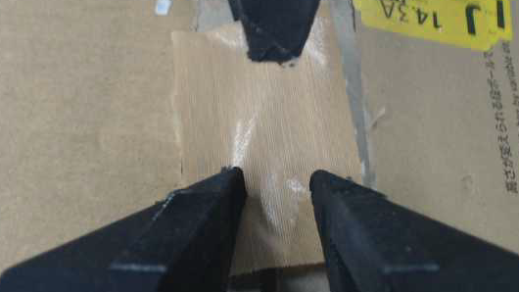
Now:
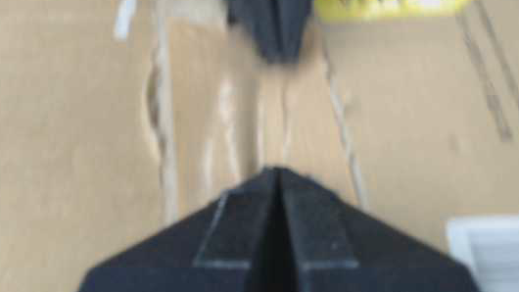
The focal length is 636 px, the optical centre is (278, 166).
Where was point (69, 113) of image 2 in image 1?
[103, 81]
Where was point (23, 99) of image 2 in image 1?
[59, 60]
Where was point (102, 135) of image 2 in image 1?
[133, 108]
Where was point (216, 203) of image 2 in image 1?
on the gripper
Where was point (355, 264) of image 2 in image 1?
on the gripper
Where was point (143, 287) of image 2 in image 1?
on the gripper
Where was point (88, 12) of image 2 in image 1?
out of view
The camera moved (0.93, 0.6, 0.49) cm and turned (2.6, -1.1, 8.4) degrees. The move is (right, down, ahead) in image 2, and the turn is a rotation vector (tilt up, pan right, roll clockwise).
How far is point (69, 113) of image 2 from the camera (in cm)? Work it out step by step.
Same point in image 1: (103, 81)
Lens distortion: small
With the camera's turn undone = (103, 81) rotated by (-2.6, 1.1, -8.4) degrees = (108, 136)
Disparity in x = 108 - 69 = 39 px
Pixels from centre = 108 - 278 = -170 px
Depth = (focal length * move right - pixels from centre * move ahead) / disparity = (636 * 0.93 - (-170) * 0.49) / 39 = (591.48 - (-83.3)) / 39 = 674.78 / 39 = 17.3 cm
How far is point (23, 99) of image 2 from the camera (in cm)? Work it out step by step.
Same point in image 1: (59, 60)
Lens distortion: small
With the camera's turn undone = (59, 60) rotated by (-2.6, 1.1, -8.4) degrees = (63, 122)
Disparity in x = 63 - 23 = 40 px
Pixels from centre = 63 - 278 = -215 px
Depth = (focal length * move right - pixels from centre * move ahead) / disparity = (636 * 0.93 - (-215) * 0.49) / 40 = (591.48 - (-105.35)) / 40 = 696.83 / 40 = 17.4 cm
